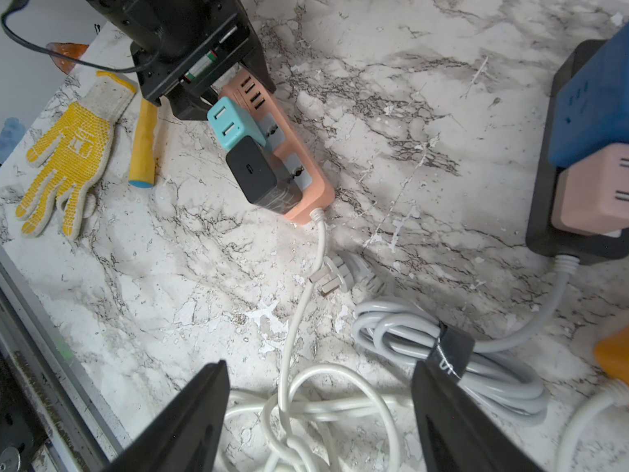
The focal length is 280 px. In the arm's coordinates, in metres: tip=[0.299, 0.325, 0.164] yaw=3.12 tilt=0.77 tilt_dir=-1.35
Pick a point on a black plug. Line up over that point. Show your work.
Black plug: at (548, 240)
Going straight down, the gripper lands at: (354, 338)
Gap right in the image ≈ 0.143 m
Gap up in the image ≈ 0.067 m
Image right, in the arm's axes = (cos(yaw), sin(yaw)) = (cos(3.12), sin(3.12)) = (-1.000, 0.022)
Image up, in the arm's axes = (-sin(yaw), cos(yaw)) = (-0.022, -1.000)
Move = gap right · image right + gap up · image up = 0.143 · (-1.000, 0.022) + 0.067 · (-0.022, -1.000) = (-0.144, -0.064) m
New position = tip + move = (0.299, 0.325) + (-0.144, -0.064) = (0.155, 0.261) m
Distance to move = √((-0.144)² + (-0.064)²) = 0.158 m
Already lined up (within 0.02 m)? 0.158 ≥ 0.02, so no
